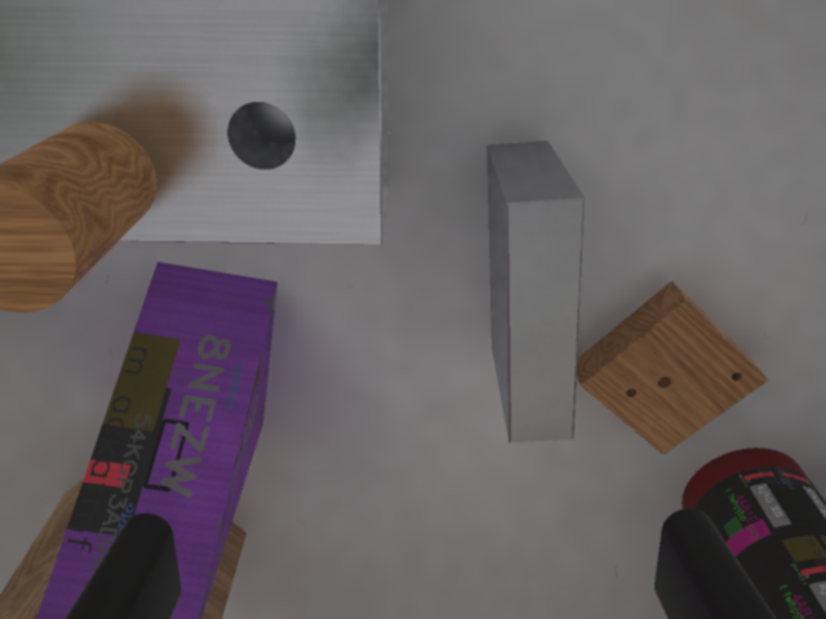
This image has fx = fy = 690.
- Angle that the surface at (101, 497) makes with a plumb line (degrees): 33°
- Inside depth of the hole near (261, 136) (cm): 3.2 cm
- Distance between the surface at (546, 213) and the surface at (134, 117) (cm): 13.4 cm
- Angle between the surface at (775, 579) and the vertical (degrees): 0°
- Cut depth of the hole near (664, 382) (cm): 0.4 cm
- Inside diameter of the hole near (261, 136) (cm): 2.2 cm
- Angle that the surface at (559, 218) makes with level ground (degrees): 0°
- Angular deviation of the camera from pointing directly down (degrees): 28°
